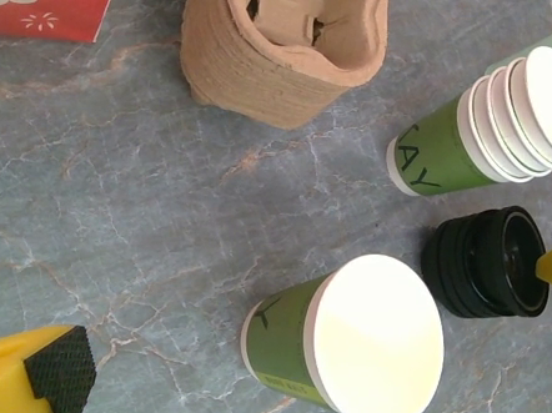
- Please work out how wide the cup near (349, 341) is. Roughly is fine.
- approximately 108 mm
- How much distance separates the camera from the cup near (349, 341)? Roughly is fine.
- approximately 249 mm
